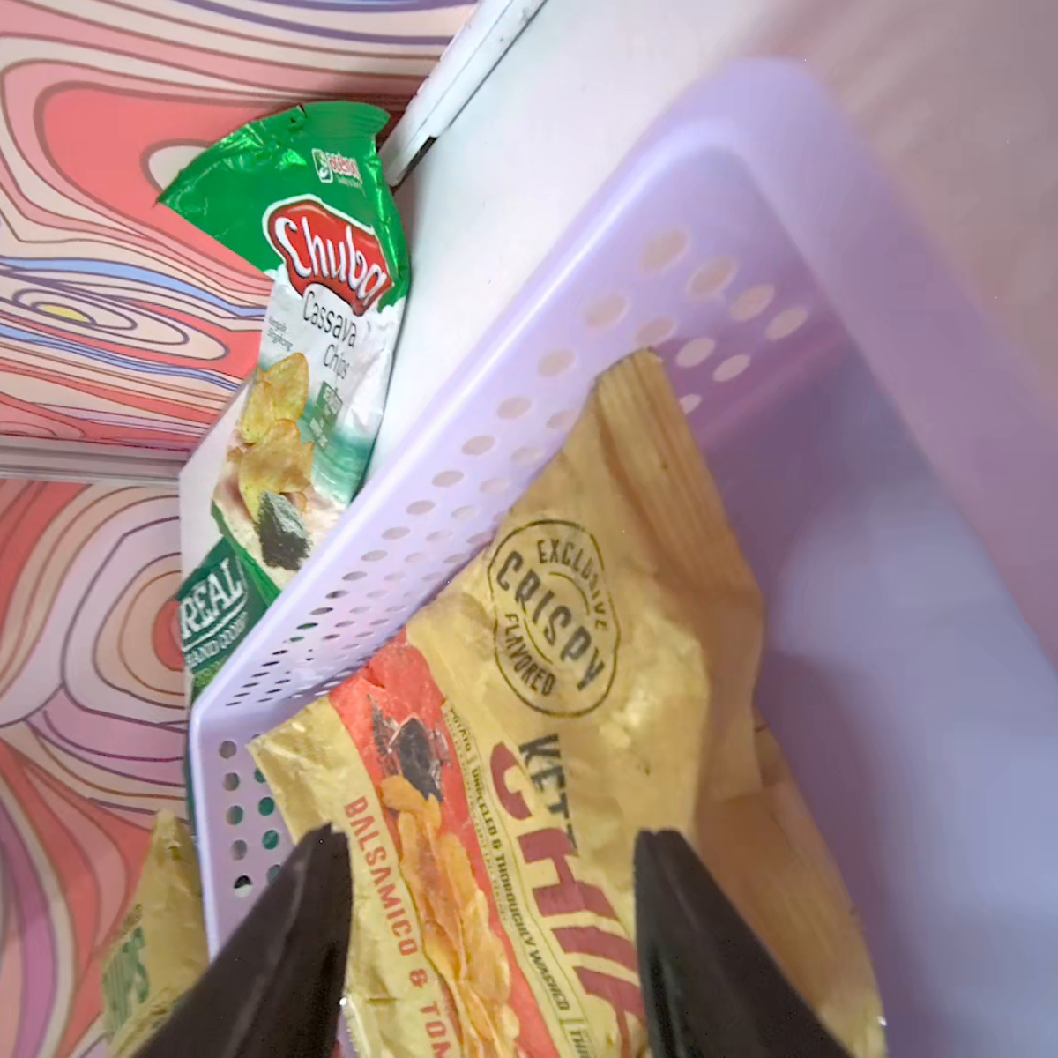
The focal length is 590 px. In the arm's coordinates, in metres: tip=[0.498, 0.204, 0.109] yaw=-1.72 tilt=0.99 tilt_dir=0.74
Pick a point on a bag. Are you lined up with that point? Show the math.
Bag: at (562, 659)
Spot straight below the gripper: (654, 809)
Gap right in the image ≈ -0.029 m
Gap up in the image ≈ 0.025 m
Image right, in the arm's axes = (cos(yaw), sin(yaw)) = (cos(-1.72), sin(-1.72)) = (-0.149, -0.989)
Image up, in the arm's axes = (-sin(yaw), cos(yaw)) = (0.989, -0.149)
Move = gap right × image right + gap up × image up = -0.029 × (-0.149, -0.989) + 0.025 × (0.989, -0.149) = (0.029, 0.025) m
Target = tip + move = (0.498, 0.204) + (0.029, 0.025) = (0.527, 0.229) m
Distance to move = √(0.029² + 0.025²) = 0.038 m
Lined up (within 0.02 m)? 0.038 ≥ 0.02, so no
